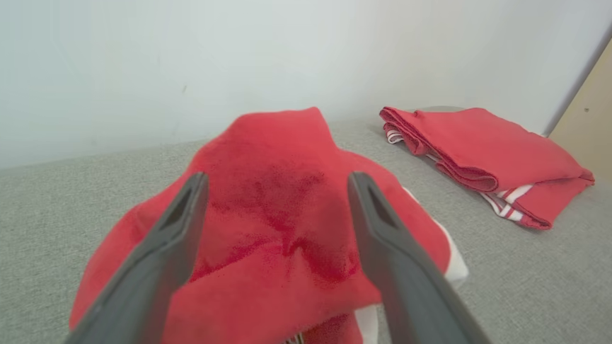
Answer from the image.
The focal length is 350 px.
From where the picture was taken, the spot at column 213, row 155 is about 14 centimetres away.
Relative to the camera, the spot at column 103, row 111 is deeper than the spot at column 400, row 324 by 34 centimetres.
Between the spot at column 505, row 222 and the spot at column 116, row 109, the object deeper in the scene is the spot at column 116, row 109.
